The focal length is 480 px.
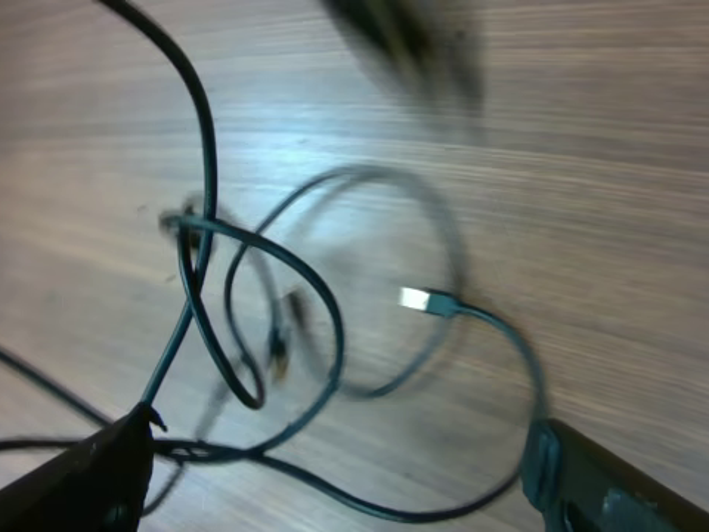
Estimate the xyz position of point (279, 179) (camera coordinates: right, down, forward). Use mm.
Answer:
(-61, -70, 389)

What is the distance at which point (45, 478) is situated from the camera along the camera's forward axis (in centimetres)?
6.5

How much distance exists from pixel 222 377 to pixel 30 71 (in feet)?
1.476

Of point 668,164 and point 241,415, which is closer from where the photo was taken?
point 668,164

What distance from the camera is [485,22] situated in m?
0.317

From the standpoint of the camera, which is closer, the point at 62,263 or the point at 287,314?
the point at 287,314

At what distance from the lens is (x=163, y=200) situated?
0.448m

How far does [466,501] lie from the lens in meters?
0.316

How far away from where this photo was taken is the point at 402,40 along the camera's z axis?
13.52 inches

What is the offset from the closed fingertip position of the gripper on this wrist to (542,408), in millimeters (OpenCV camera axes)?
(118, 53, 202)

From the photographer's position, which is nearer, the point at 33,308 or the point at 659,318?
the point at 659,318

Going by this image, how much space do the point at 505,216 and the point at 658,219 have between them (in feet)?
0.273

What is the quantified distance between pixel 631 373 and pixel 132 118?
1.560 ft

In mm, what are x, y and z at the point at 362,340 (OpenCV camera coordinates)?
(6, 55, 352)

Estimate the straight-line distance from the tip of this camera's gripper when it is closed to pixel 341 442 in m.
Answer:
0.280

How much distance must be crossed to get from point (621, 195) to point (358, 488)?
264 millimetres

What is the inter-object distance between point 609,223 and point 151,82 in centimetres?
42.0

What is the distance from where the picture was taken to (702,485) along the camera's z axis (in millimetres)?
260

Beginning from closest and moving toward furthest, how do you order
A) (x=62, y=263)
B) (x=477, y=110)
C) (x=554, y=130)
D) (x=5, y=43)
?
1. (x=554, y=130)
2. (x=477, y=110)
3. (x=62, y=263)
4. (x=5, y=43)

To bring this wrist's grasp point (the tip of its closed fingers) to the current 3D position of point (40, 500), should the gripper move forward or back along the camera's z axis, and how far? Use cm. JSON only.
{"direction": "back", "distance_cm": 3.4}

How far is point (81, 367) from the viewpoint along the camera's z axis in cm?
49.7

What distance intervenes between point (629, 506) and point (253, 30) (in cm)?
43.0

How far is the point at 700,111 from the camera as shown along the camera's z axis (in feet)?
0.866

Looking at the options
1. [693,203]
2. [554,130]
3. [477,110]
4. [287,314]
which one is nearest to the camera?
[693,203]

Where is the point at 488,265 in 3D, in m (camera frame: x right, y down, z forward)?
(0.087, 0.000, 0.313)

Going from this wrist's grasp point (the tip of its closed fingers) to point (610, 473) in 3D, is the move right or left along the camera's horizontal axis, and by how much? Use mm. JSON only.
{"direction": "right", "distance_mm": 39}

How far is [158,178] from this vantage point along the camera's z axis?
0.452 meters
